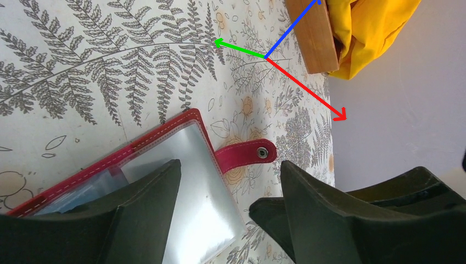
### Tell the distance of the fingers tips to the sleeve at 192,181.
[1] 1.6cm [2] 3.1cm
[2] 3.1cm

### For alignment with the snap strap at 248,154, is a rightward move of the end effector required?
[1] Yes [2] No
[1] Yes

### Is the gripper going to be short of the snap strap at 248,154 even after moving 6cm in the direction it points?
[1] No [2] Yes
[1] No

